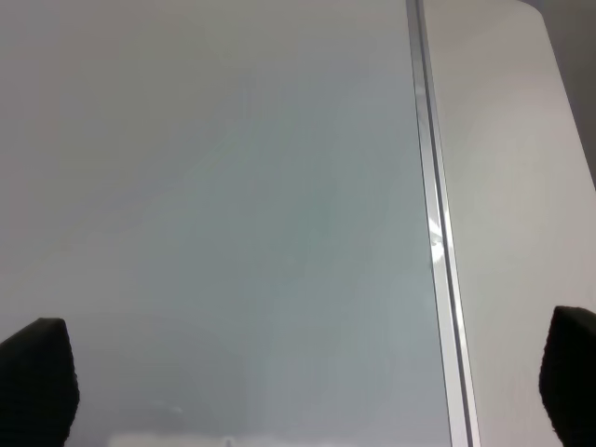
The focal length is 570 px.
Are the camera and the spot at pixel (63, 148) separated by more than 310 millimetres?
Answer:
yes
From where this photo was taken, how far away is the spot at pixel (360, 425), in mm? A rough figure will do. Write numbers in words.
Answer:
three hundred sixty-five millimetres
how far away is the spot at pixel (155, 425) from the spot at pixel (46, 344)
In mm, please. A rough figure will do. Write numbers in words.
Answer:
two hundred seventy-two millimetres
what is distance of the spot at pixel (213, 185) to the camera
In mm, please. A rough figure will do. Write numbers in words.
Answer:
four hundred fifty-two millimetres
